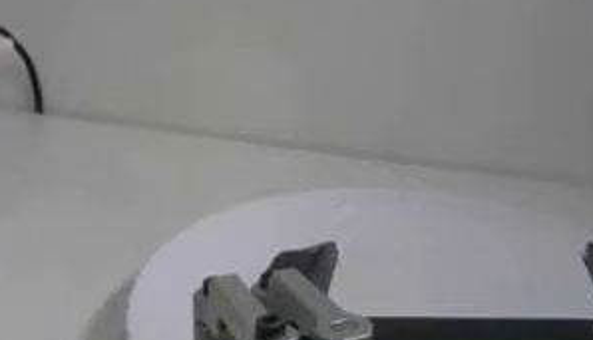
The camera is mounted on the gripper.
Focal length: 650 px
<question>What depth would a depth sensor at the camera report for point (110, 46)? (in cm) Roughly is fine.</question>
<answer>70 cm</answer>
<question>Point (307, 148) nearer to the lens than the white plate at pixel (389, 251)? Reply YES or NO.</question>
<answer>NO</answer>
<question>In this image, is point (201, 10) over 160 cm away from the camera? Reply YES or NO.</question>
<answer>NO</answer>
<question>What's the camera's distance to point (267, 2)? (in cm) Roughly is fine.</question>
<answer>65 cm</answer>
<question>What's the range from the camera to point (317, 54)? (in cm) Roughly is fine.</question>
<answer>66 cm</answer>
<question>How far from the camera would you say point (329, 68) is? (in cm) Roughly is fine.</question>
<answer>67 cm</answer>
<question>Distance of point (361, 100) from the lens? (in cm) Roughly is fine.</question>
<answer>67 cm</answer>
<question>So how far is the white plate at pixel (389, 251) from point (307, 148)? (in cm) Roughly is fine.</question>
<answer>25 cm</answer>
